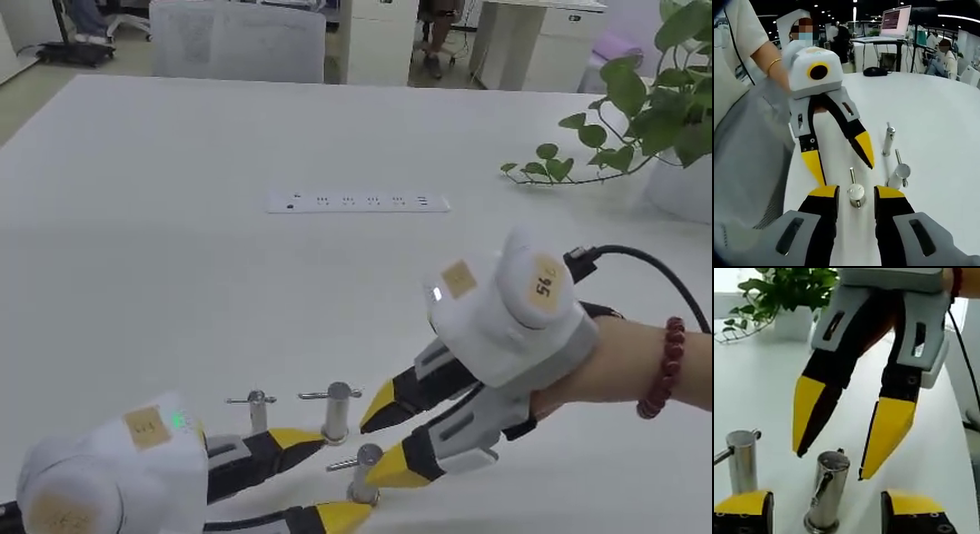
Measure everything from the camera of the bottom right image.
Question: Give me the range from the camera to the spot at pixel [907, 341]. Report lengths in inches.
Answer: Approximately 5.5 inches.

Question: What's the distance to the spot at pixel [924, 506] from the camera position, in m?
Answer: The camera is 0.094 metres from the spot at pixel [924, 506].

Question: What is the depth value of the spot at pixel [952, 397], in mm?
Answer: The spot at pixel [952, 397] sits about 519 millimetres away.

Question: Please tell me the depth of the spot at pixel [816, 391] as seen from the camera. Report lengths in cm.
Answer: Looks like 14.3 centimetres.

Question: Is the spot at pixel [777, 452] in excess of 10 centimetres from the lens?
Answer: Yes.

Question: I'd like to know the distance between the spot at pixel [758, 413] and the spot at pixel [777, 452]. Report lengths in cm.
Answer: About 8.8 centimetres.

